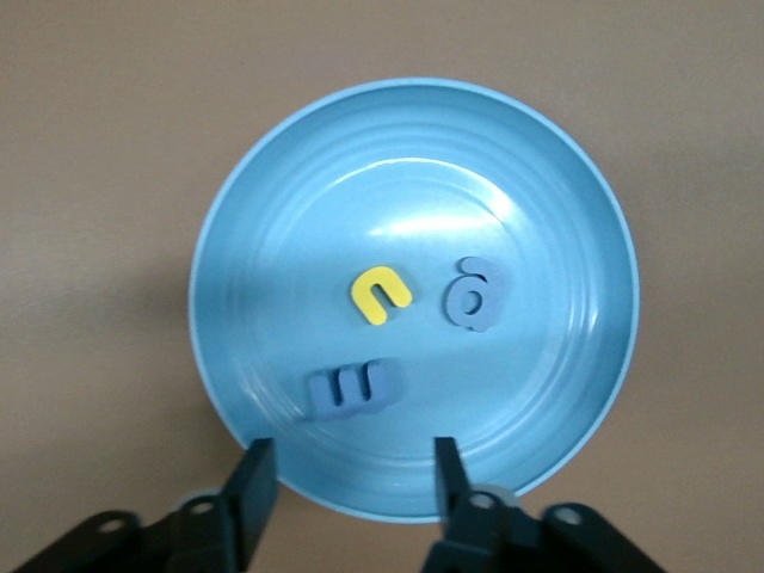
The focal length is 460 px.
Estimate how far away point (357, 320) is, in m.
0.221
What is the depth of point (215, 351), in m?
0.205
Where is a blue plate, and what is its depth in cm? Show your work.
Location: (418, 176)
Edges: (198, 362), (628, 233)
Size in pixels = √((628 - 198)² + (362 - 233)²) = 449 px
Real size ≈ 19.4 cm
Distance = focal length × real size / size in pixels = 460 × 19.4 / 449 = 19.9 cm
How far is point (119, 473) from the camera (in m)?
0.230
